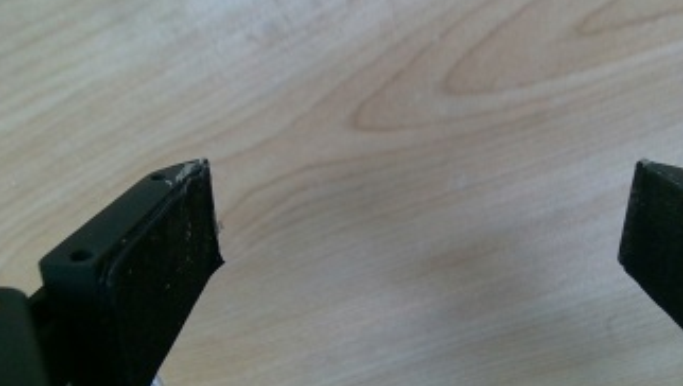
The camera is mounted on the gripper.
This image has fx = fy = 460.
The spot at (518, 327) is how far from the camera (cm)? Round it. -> 15
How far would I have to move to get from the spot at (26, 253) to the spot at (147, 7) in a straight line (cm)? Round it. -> 10
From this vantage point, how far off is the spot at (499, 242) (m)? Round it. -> 0.14
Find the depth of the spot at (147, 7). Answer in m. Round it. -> 0.14
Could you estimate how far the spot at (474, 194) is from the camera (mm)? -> 137
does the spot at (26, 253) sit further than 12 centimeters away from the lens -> yes
